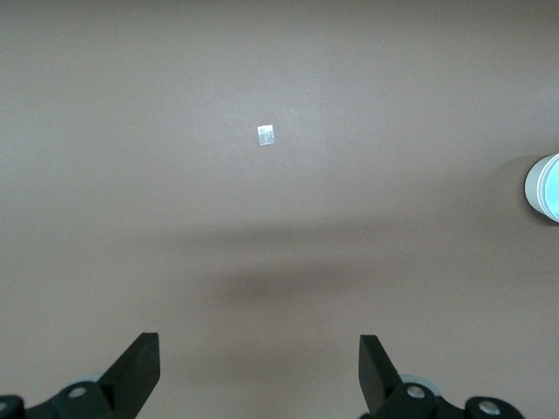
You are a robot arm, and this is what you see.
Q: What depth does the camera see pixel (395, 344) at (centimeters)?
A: Approximately 59.0cm.
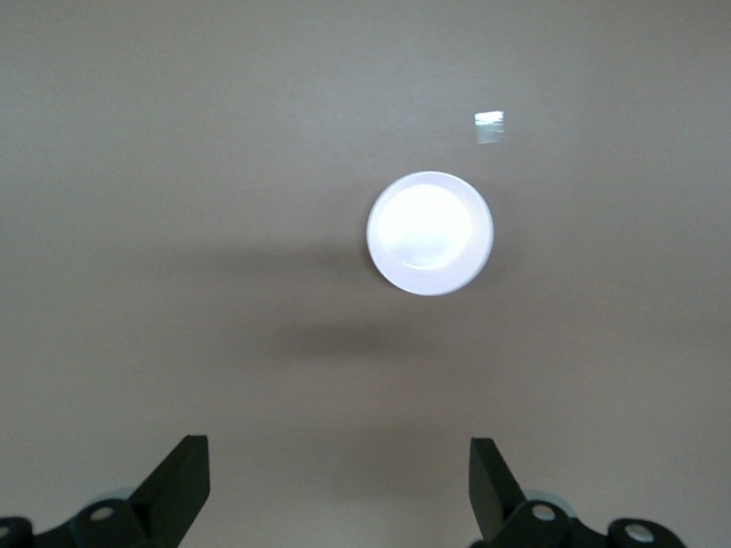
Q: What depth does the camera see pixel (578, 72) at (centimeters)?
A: Approximately 43.0cm.
